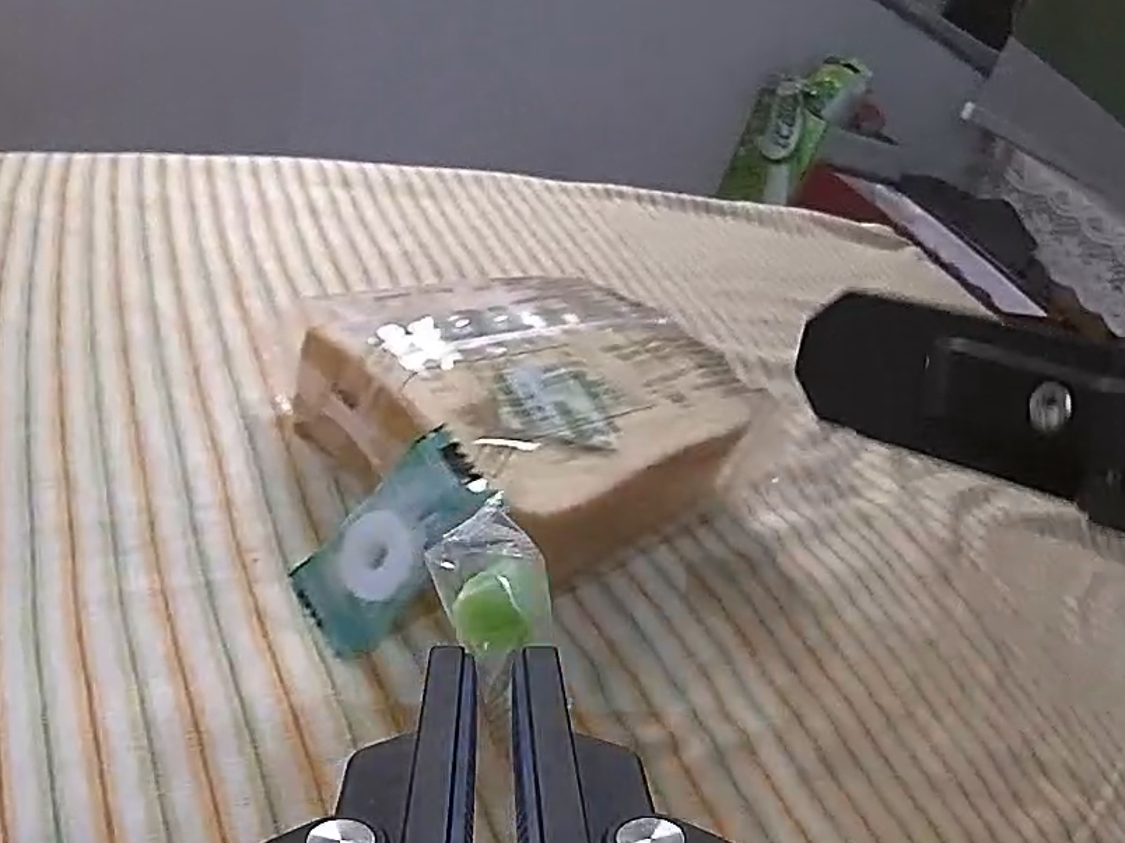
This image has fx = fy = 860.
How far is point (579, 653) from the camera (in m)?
0.18
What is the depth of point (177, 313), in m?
0.23
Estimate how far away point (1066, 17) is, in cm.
96.8
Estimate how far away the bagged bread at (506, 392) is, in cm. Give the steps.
True span ≈ 10.9 cm
Edge pixels: (328, 299), (707, 497)
Span in pixels = sqrt((707 - 328)^2 + (497 - 299)^2) = 428 px
Distance = focal length * true span / span in pixels = 860 * 10.9 / 428 = 21.9 cm
